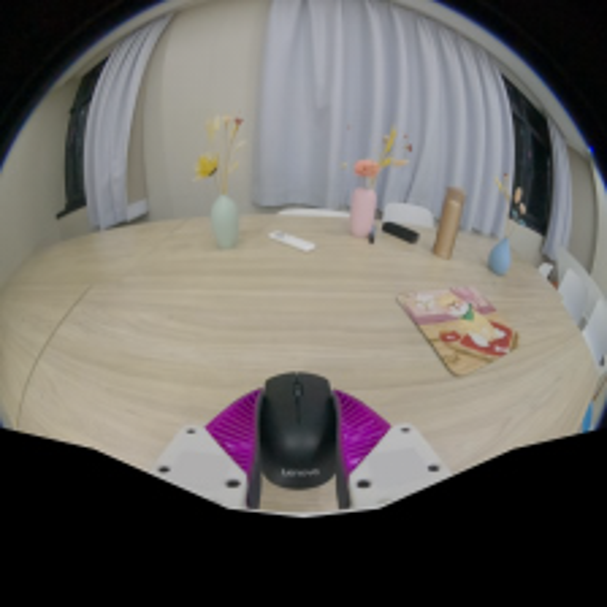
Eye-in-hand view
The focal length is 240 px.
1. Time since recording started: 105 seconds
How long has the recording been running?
The recording has been running for 105 seconds.
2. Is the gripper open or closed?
Partly open, around a mouse
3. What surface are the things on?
A light wooden table
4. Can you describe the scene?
A gripper holds a black computer mouse in front of a light wooden table. On the table are three vases with flowers, a tan cylinder, a white remote-like object, a small black object and a mat with a colourful picture. Pale curtains hang behind it.
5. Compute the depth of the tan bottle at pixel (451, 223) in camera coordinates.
21.5 inches.
